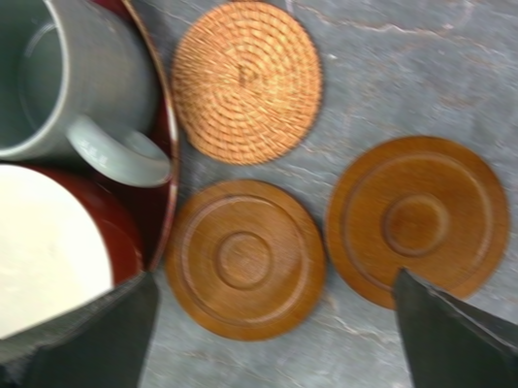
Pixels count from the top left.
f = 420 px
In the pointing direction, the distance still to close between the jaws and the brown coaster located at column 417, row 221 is 88 mm.
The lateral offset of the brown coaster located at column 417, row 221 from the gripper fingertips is 87 mm right.
